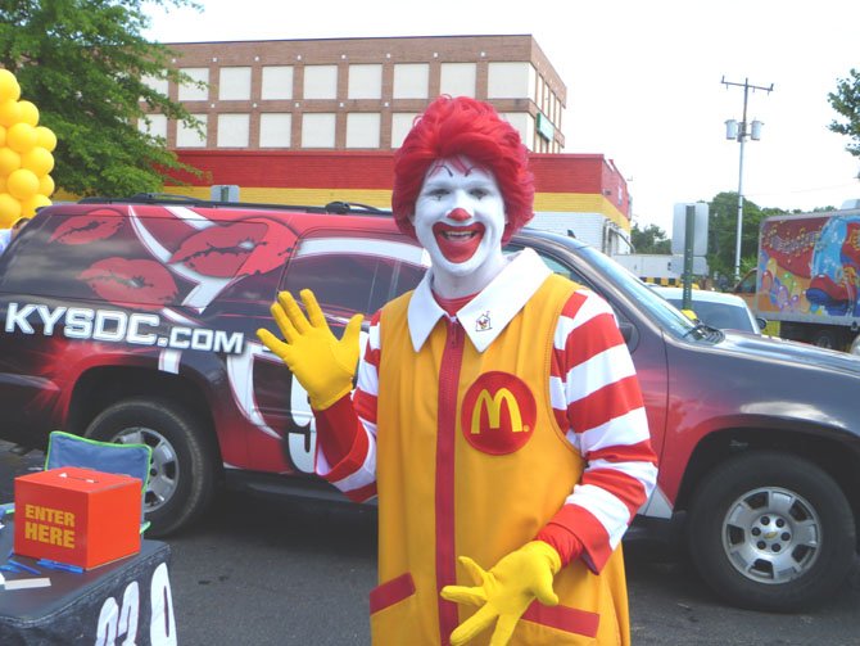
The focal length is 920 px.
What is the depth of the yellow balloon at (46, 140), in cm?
918.8
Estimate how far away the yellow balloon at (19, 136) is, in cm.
874.2
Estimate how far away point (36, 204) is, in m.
8.938
